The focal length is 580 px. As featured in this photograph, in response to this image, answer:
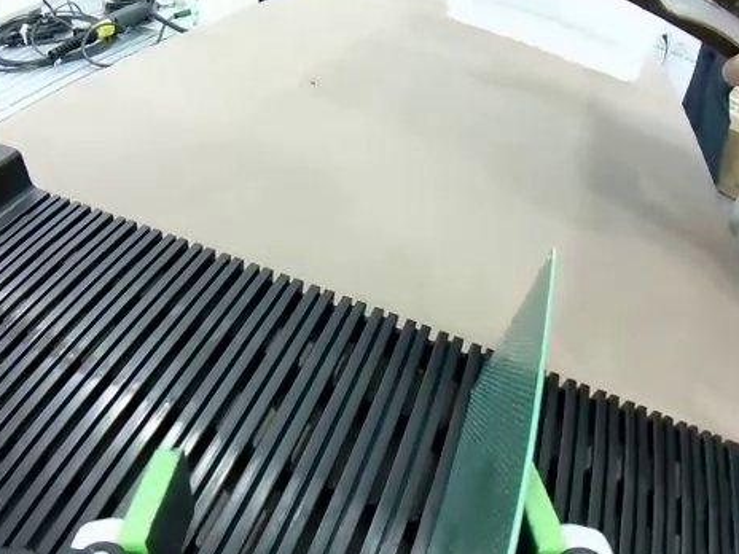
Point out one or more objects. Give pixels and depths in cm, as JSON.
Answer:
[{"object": "black rack", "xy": [142, 371], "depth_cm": 21.0}]

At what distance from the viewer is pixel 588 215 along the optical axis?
0.41 meters

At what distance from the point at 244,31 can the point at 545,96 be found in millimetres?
348

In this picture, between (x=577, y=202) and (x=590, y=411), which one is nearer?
(x=590, y=411)

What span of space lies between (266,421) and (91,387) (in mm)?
71

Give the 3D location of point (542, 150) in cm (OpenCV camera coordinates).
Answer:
(15.4, -11.3, 48.3)

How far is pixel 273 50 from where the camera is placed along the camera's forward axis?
565mm

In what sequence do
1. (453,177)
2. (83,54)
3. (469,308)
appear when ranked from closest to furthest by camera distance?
(469,308) < (453,177) < (83,54)

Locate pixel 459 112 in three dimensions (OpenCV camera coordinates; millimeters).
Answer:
(84, -153, 508)

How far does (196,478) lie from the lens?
18.2 cm

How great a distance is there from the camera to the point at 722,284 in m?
0.39

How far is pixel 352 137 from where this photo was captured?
0.43 meters

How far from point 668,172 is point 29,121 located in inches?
23.21

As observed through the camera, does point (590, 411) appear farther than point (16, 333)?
Yes

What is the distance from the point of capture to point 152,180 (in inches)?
13.64

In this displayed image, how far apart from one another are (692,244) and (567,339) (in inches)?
7.99

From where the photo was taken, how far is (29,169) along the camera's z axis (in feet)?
1.11

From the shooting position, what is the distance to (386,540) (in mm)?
181
